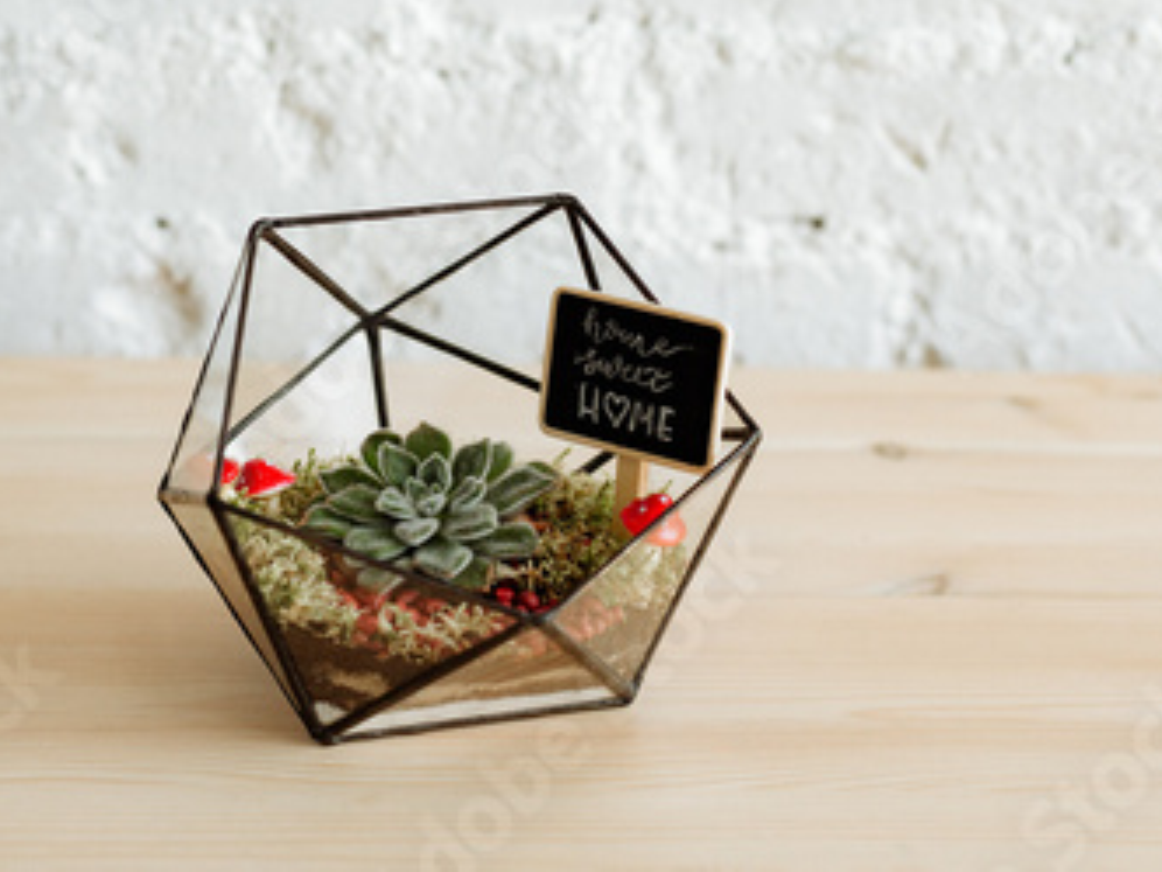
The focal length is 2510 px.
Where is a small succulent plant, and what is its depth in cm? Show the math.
Location: (432, 506)
Opposite edges: (309, 509), (540, 495)
Size in pixels = √((540 - 309)² + (509 - 495)²) = 231 px
Actual size ≈ 7.4 cm
Depth = focal length × actual size / size in pixels = 2510 × 7.4 / 231 = 80.4 cm
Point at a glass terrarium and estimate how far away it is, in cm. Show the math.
Location: (425, 471)
Opposite edges: (292, 218), (551, 709)
Size in pixels = √((551 - 292)² + (709 - 218)²) = 555 px
Actual size ≈ 18.2 cm
Depth = focal length × actual size / size in pixels = 2510 × 18.2 / 555 = 82.3 cm
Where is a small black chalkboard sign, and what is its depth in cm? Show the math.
Location: (635, 379)
Opposite edges: (547, 337), (719, 418)
Size in pixels = √((719 - 547)² + (418 - 337)²) = 190 px
Actual size ≈ 6.1 cm
Depth = focal length × actual size / size in pixels = 2510 × 6.1 / 190 = 80.6 cm
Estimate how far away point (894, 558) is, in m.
0.960
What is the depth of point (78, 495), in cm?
100.0
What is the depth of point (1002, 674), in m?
0.868
